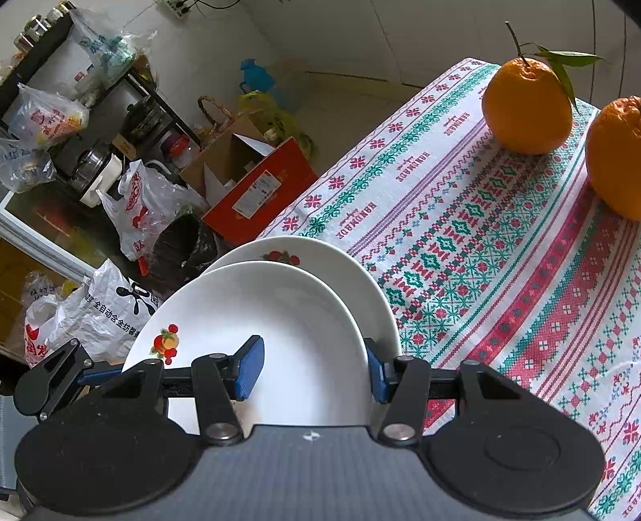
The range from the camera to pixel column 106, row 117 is 1.077 meters.
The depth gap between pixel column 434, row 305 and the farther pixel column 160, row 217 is 0.819 meters.
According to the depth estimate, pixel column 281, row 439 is 0.053 meters from the camera.
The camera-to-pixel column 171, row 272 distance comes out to 0.909 meters.
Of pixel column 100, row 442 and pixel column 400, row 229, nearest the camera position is pixel column 100, row 442.
